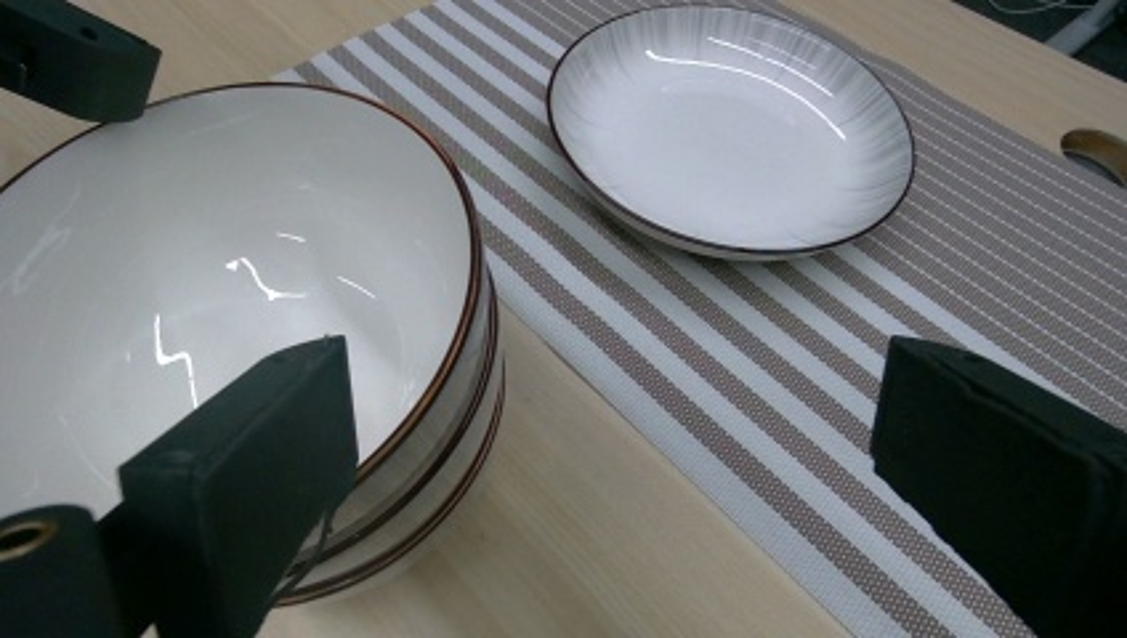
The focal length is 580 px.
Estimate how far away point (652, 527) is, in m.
0.213
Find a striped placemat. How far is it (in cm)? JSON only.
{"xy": [729, 352], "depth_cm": 25.2}
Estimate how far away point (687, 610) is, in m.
0.199
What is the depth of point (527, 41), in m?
0.359
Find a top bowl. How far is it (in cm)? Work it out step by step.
Position in the image: (729, 126)
Opposite edges: (552, 119), (909, 146)
Size in the image = √((909 - 552)² + (146 - 119)²) = 358 px
Actual size ≈ 17.7 cm
Depth = focal length × actual size / size in the image = 580 × 17.7 / 358 = 28.7 cm
